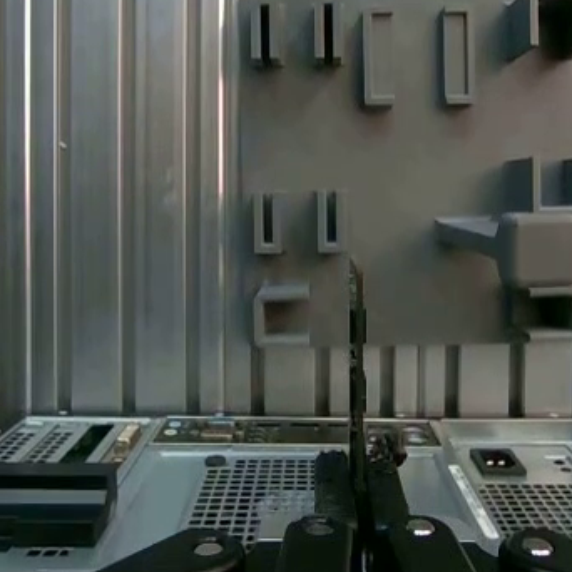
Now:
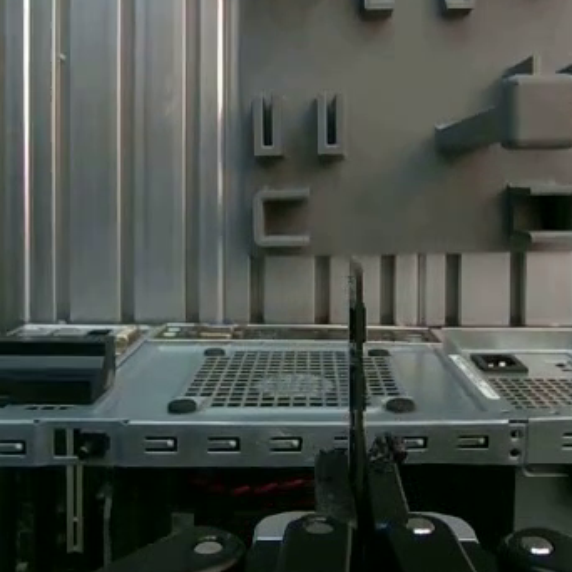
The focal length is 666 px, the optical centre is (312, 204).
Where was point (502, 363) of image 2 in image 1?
[501, 462]
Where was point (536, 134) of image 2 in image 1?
[535, 275]
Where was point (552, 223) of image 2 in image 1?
[551, 320]
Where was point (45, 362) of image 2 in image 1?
[48, 495]
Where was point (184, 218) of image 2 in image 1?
[185, 307]
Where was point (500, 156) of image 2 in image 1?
hidden
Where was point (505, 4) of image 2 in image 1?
[506, 95]
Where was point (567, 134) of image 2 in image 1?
[566, 275]
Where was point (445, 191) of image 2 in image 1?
[445, 282]
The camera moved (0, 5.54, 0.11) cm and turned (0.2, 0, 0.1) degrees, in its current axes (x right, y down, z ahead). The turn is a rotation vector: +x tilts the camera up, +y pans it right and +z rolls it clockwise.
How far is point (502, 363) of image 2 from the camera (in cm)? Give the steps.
In image 1: (501, 462)
Lens distortion: small
Without the rotation = (501, 462) rotated by (-0.2, 0, -0.1) degrees = (502, 464)
Disparity in y = 464 - 363 = 101 px
Pixels from centre = 464 - 204 = 260 px
Depth = (focal length * move down - pixels from centre * move ahead) / disparity = (666 * 5.54 - 260 * 0.11) / 101 = (3689.64 - 28.6) / 101 = 3661.04 / 101 = 36.2 cm
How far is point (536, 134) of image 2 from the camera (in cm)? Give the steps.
In image 1: (535, 275)
Lens distortion: small
Without the rotation = (535, 275) rotated by (-0.2, 0, -0.1) degrees = (535, 277)
Disparity in y = 277 - 134 = 143 px
Pixels from centre = 277 - 204 = 73 px
Depth = (focal length * move down - pixels from centre * move ahead) / disparity = (666 * 5.54 - 73 * 0.11) / 143 = (3689.64 - 8.03) / 143 = 3681.61 / 143 = 25.7 cm
